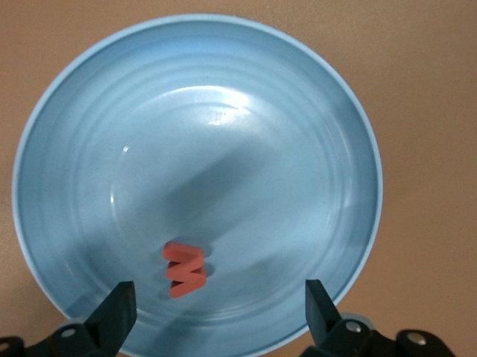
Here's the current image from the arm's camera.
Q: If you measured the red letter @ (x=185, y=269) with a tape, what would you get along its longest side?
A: 32 mm.
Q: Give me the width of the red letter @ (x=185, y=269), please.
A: 22 mm.
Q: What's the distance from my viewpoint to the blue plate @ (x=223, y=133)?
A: 168 mm.
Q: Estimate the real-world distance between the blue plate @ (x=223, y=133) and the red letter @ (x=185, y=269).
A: 86 mm.
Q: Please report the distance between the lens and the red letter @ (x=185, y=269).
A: 177 mm.
